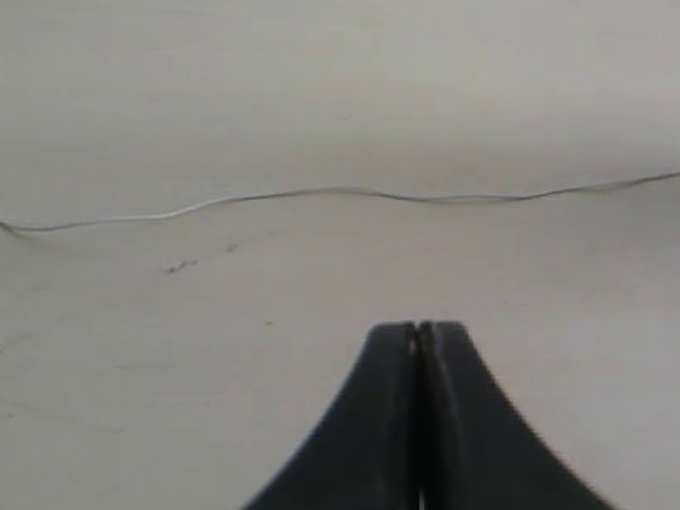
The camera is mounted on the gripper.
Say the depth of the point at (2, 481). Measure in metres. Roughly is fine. 0.31 m
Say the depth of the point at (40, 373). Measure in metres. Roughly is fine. 0.34 m
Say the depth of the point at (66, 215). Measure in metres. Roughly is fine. 0.42 m
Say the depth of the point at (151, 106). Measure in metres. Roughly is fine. 0.49 m
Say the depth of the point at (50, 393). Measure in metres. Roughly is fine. 0.34 m
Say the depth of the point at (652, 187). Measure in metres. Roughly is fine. 0.47 m
